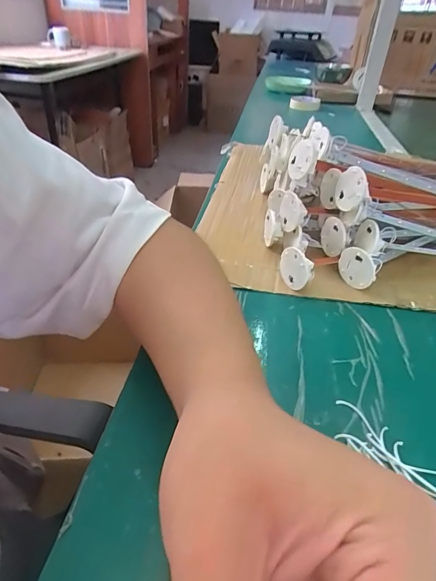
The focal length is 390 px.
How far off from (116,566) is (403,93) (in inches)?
62.23

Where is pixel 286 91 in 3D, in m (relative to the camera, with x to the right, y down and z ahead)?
(0.219, -0.636, 1.244)

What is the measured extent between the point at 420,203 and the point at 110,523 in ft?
1.503

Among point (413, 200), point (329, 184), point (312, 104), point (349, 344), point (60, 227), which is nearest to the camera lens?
point (60, 227)

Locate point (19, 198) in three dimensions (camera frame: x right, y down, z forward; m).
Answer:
(-0.112, -0.052, 0.220)

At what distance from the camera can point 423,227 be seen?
392 mm

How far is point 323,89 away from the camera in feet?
4.156

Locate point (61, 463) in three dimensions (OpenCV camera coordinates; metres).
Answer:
(-0.273, 0.303, 0.680)

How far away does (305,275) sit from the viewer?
1.142ft

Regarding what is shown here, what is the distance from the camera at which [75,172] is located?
26.3 centimetres

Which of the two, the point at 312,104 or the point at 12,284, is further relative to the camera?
the point at 312,104

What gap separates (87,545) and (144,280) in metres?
0.141

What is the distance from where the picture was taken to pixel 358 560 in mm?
92

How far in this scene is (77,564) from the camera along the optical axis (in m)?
0.183

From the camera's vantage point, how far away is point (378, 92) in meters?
1.149

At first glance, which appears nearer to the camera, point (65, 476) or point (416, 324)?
point (416, 324)

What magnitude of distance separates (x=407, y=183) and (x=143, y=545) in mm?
442

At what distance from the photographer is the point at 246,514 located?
101 mm

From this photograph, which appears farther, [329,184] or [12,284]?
[329,184]

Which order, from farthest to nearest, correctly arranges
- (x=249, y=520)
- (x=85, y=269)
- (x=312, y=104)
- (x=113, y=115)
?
1. (x=113, y=115)
2. (x=312, y=104)
3. (x=85, y=269)
4. (x=249, y=520)

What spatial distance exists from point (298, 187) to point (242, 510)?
1.179 feet

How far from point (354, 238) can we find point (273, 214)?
0.277 ft

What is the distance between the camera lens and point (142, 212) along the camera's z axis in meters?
0.285
